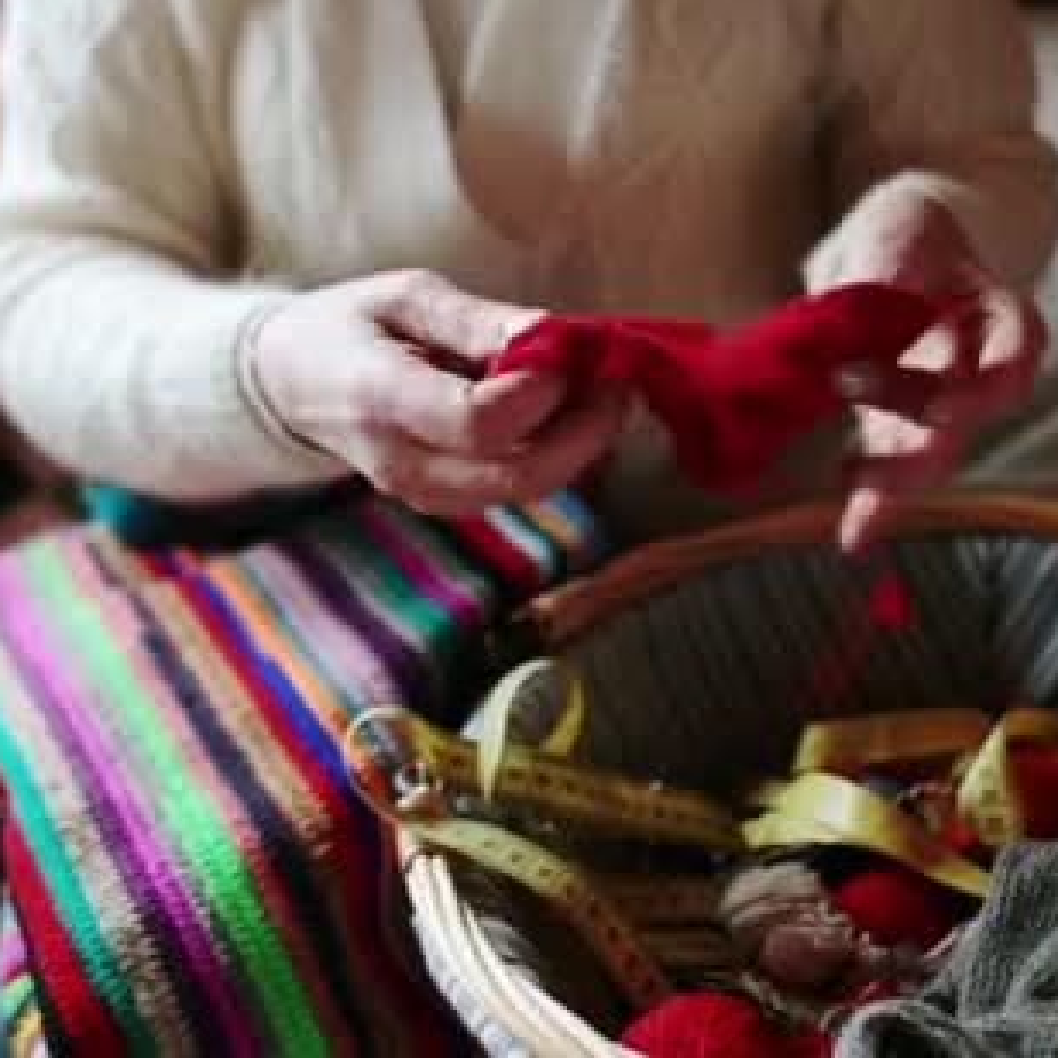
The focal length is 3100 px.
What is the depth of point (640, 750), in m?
1.227
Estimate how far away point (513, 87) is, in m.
1.228
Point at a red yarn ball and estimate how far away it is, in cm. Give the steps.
Pixel: (898, 908)
Edges: (836, 891), (960, 918)
Apparent size = √((960 − 836)² + (918 − 891)²) = 127 px
Real size ≈ 4.7 cm
Depth = focal length × real size / apparent size = 3100 × 4.7 / 127 = 114.7 cm
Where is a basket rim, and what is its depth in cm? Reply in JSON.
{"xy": [1021, 520], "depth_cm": 128.5}
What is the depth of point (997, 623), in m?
1.284
